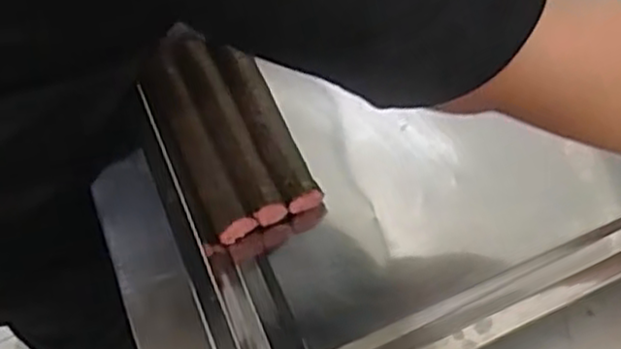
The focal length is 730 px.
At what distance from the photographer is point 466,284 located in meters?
0.496

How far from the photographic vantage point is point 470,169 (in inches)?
21.45

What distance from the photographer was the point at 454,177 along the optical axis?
547 millimetres

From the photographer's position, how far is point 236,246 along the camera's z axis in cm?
54.7

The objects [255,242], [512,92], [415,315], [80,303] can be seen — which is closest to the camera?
[512,92]

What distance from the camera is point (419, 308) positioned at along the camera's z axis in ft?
1.626

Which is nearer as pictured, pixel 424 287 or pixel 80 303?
pixel 424 287

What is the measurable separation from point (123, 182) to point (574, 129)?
364mm

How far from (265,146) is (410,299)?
0.549 ft

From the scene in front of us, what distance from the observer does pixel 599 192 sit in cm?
51.3

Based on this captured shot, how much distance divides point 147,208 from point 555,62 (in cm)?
35.1

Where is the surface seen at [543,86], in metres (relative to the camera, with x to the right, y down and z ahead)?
(0.119, -0.045, 0.361)

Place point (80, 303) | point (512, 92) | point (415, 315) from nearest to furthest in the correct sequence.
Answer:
1. point (512, 92)
2. point (415, 315)
3. point (80, 303)

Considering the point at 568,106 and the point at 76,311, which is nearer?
the point at 568,106

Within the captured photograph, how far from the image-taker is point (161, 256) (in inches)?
21.75

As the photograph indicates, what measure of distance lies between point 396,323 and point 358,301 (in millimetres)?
35

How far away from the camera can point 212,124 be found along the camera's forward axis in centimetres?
59.2

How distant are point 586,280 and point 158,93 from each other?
1.192 ft

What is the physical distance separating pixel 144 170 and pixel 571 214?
333 millimetres

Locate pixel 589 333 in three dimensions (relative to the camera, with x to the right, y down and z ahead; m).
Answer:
(0.182, 0.104, 0.467)

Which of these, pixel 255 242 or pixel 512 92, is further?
pixel 255 242

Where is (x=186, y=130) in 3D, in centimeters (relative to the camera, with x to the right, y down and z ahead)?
(-9.9, -3.6, 59.6)

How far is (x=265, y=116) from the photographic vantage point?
1.903 feet
